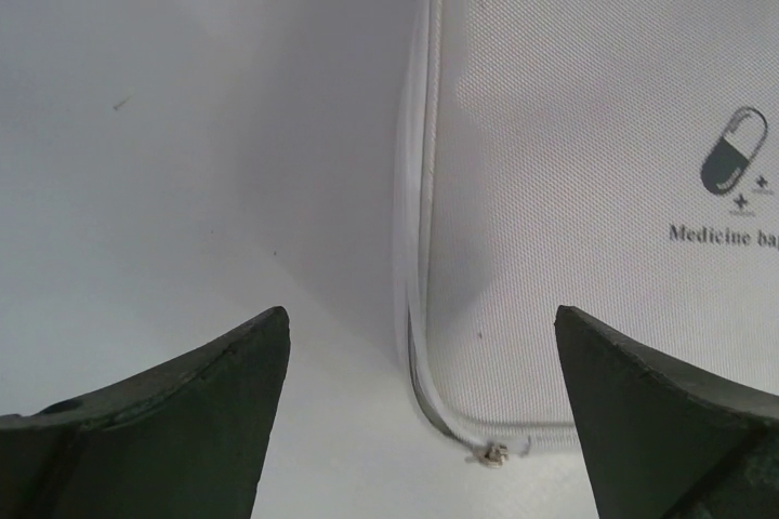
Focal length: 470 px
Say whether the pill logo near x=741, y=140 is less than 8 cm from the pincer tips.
No.

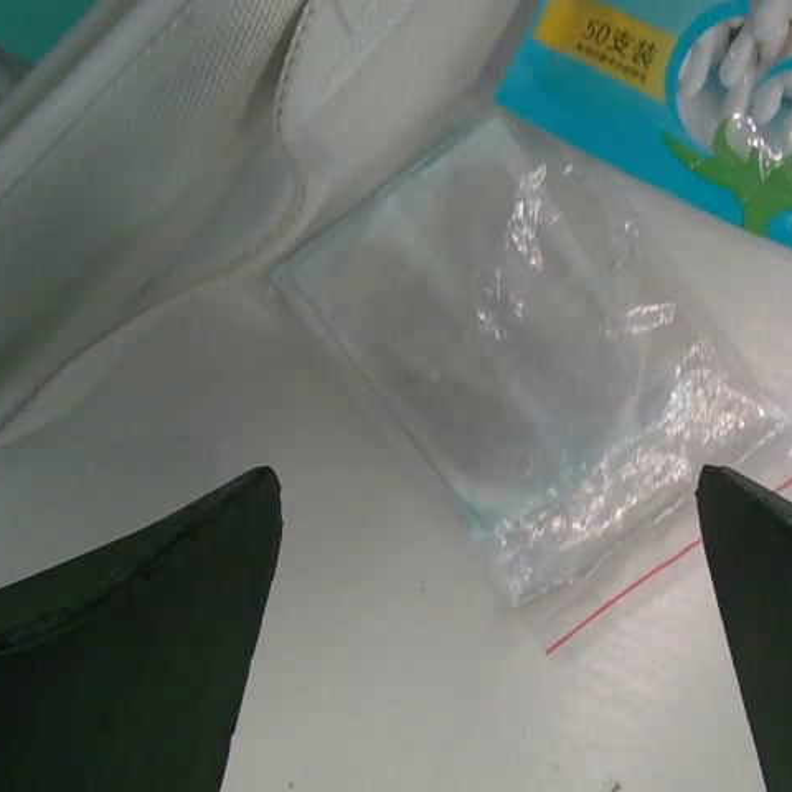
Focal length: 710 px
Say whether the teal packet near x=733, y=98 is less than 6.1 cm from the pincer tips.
No.

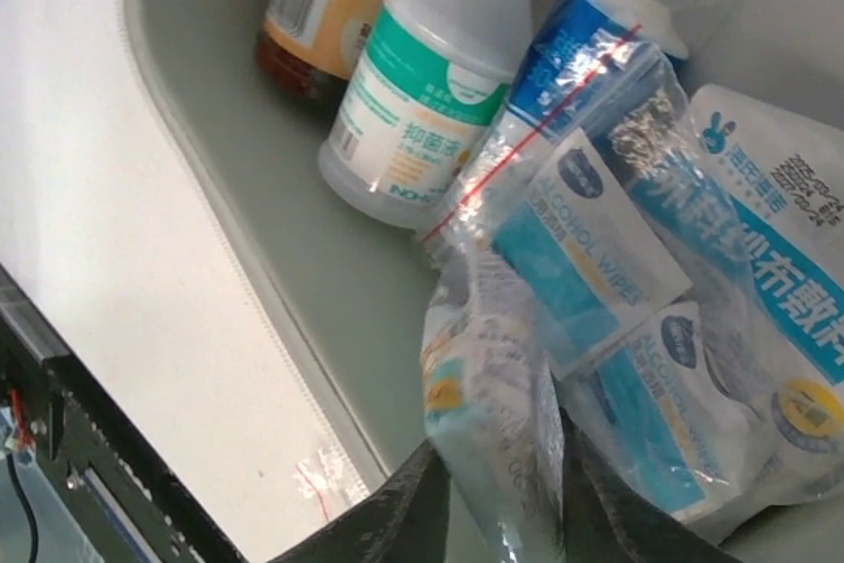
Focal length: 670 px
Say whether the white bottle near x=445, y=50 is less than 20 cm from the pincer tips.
Yes.

